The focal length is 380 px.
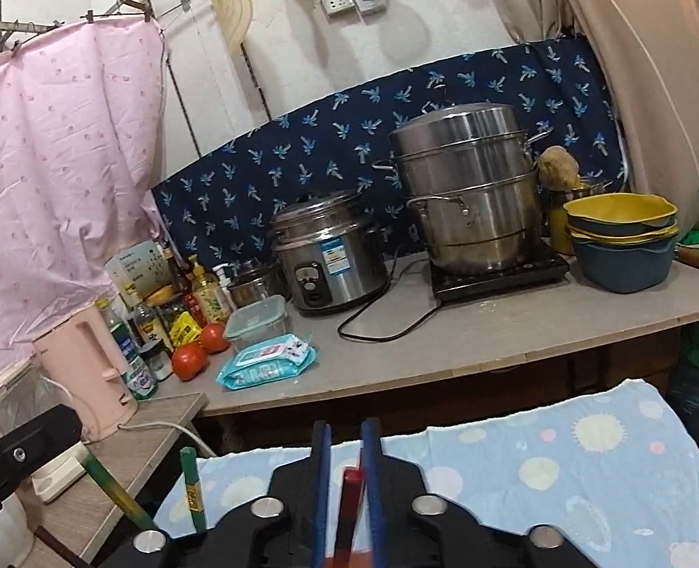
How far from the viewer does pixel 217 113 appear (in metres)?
1.163

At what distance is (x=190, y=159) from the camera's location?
4.030 ft

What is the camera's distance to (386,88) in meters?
0.954

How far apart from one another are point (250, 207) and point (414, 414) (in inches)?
32.49

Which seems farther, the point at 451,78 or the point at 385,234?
the point at 385,234

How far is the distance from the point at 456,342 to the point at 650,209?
49.3 cm

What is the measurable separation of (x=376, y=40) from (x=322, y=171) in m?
0.471

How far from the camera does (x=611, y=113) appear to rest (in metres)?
0.765

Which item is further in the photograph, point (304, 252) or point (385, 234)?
point (385, 234)

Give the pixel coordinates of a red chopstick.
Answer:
(339, 547)

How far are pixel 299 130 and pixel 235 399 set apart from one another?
763mm

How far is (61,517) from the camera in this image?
14.89 inches

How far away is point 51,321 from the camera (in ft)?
2.371

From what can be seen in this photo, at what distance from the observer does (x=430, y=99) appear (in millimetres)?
942

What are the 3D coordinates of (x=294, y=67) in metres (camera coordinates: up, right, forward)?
(0.704, -0.170, 1.079)

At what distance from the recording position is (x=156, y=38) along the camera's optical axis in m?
1.033

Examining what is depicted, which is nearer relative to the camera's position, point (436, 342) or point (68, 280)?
point (436, 342)

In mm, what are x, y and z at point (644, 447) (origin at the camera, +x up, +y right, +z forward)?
(-164, 329, 297)
